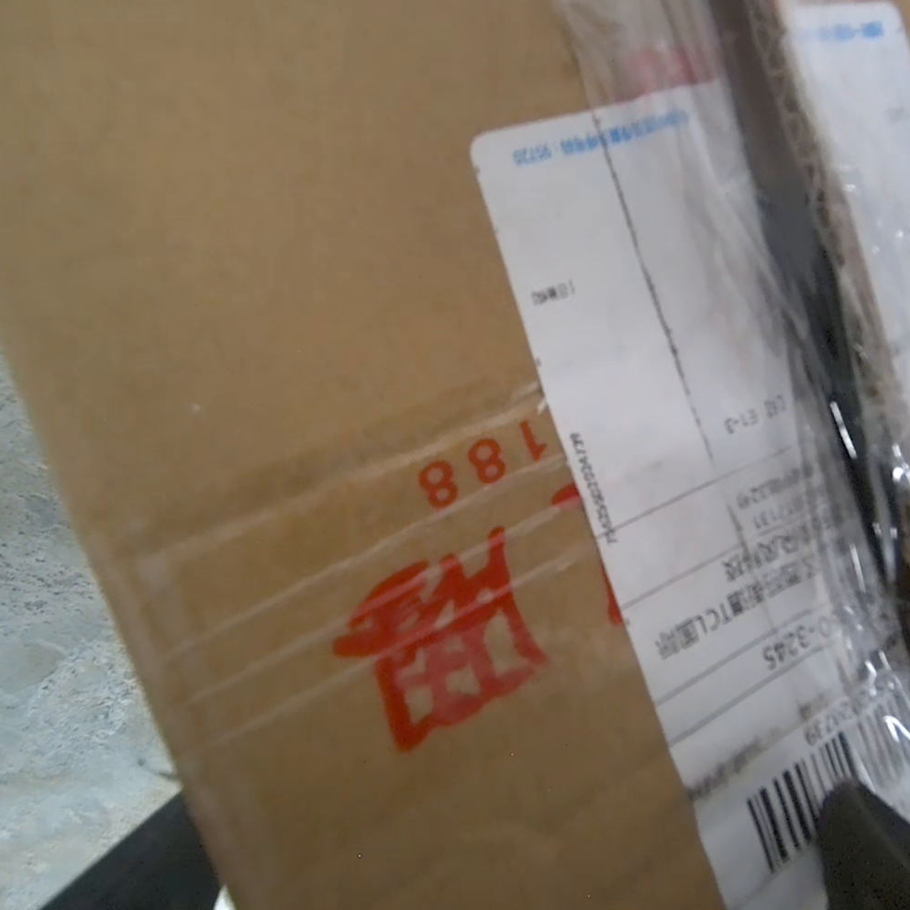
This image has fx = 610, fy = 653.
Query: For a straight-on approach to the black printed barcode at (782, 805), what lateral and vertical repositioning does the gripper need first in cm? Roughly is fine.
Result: Right: 4 cm, up: 1 cm
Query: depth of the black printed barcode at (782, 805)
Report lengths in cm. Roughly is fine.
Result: About 8 cm
